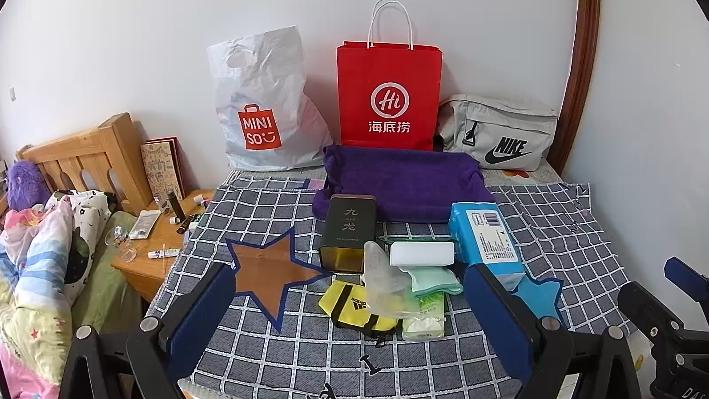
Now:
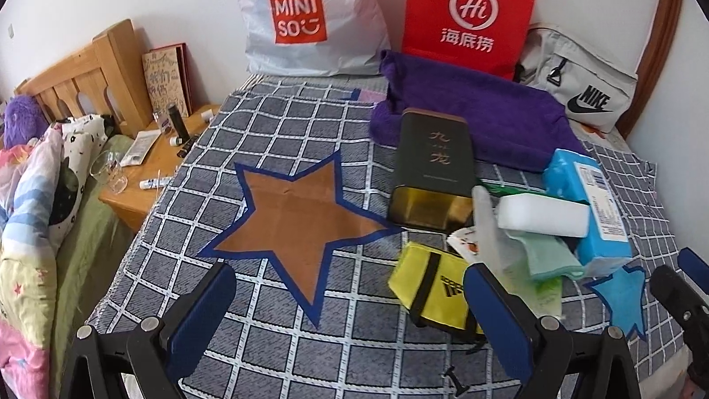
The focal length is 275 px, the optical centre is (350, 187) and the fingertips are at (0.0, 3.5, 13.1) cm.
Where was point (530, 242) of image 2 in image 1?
[414, 273]
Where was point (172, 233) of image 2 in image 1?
[188, 283]
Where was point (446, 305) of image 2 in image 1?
[354, 314]
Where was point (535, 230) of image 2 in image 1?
[409, 264]
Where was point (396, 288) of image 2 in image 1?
[323, 307]
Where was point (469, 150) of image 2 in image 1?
[374, 218]
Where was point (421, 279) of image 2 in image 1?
[337, 300]
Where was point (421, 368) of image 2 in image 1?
[344, 355]
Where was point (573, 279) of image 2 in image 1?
[452, 293]
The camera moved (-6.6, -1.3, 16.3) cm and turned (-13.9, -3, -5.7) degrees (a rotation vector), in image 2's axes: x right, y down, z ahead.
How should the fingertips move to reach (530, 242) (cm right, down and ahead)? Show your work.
In image 1: (414, 273)
Lens distortion: too large to triangulate
Depth by eye ≈ 20.3 cm
Right of the camera ≈ 16.1 cm
Down from the camera ≈ 4.9 cm
Offset = (right, down, depth) - fingertips = (16.1, 4.9, 20.3) - (0.0, 3.5, 13.1) = (16.1, 1.4, 7.2) cm
Is that point where the fingertips would close? no
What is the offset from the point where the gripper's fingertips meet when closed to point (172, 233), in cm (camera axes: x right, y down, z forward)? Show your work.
In image 1: (188, 283)
Lens distortion: too large to triangulate
Depth by eye ≈ 24.3 cm
Right of the camera ≈ -18.8 cm
Down from the camera ≈ 4.9 cm
Offset = (right, down, depth) - fingertips = (-18.8, 4.9, 24.3) - (0.0, 3.5, 13.1) = (-18.8, 1.4, 11.2) cm
Is that point where the fingertips would close? no
